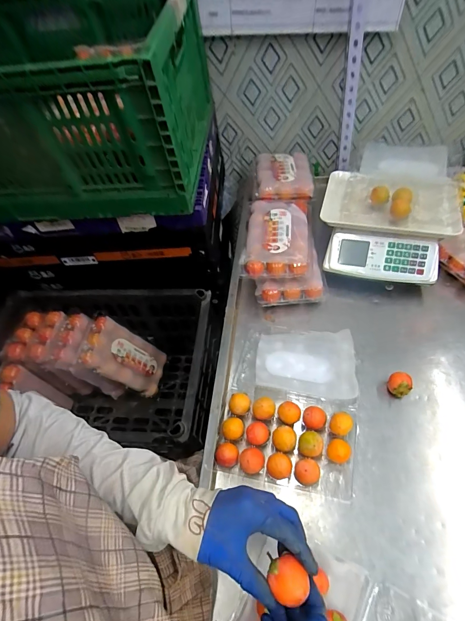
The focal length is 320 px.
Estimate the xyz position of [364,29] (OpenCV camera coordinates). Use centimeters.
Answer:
(27.6, -56.0, 74.4)

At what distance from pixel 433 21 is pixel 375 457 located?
2.893 ft

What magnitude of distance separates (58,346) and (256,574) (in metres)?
0.638

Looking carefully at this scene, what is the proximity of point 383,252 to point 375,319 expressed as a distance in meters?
0.140

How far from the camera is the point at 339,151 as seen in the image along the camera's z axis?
951 millimetres

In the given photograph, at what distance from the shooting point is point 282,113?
3.055 ft

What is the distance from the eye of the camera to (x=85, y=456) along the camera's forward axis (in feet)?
1.059

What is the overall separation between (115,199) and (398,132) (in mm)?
751

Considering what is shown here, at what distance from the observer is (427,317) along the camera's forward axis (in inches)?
25.76

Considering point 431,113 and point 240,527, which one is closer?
point 240,527

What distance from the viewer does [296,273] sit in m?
0.668

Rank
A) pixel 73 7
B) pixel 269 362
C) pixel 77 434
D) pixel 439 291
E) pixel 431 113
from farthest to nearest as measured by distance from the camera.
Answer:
pixel 431 113 > pixel 73 7 > pixel 439 291 > pixel 269 362 > pixel 77 434

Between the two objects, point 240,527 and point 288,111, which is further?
point 288,111

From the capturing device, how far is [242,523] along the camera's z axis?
27.3 cm

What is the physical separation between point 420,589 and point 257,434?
0.308 meters

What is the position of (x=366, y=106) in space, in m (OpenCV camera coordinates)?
(0.344, -0.494, 0.876)

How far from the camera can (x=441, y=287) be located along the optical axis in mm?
688

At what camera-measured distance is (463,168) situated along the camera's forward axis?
860mm

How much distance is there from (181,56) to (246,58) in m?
0.276

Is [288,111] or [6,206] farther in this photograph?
[288,111]

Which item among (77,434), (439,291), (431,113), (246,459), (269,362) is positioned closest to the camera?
(77,434)

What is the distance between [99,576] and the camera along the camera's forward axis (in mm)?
218

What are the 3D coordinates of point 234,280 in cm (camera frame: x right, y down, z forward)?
(0.8, -5.5, 72.9)
